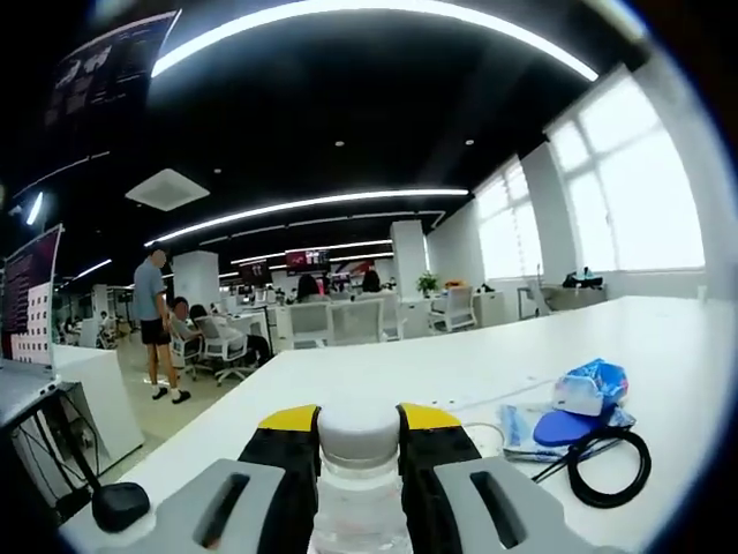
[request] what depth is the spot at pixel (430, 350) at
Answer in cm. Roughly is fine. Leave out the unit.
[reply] 81
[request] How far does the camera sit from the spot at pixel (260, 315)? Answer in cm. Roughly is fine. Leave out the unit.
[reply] 355
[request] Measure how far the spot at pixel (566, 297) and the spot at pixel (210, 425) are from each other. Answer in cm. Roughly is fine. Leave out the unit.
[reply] 281
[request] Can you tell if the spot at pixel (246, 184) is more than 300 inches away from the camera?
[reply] Nope.
